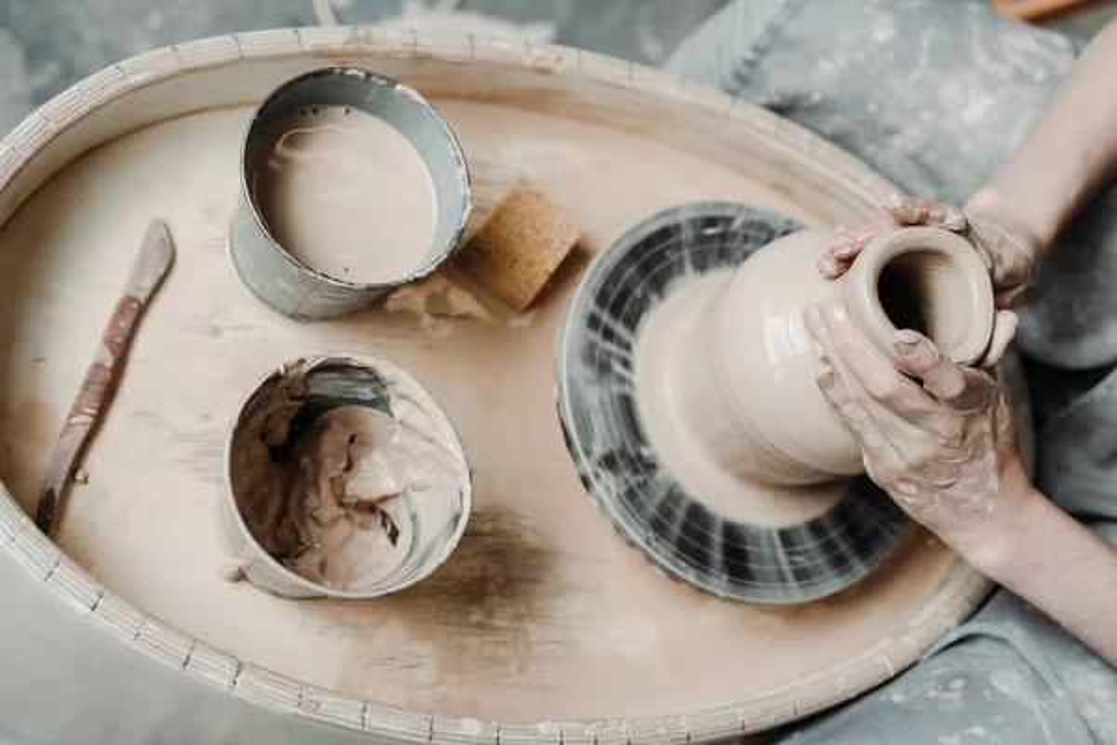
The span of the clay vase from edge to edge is 137 millimetres.
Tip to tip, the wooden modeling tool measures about 186 millimetres.
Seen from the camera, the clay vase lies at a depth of 947 millimetres.
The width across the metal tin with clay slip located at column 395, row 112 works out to 139 millimetres.
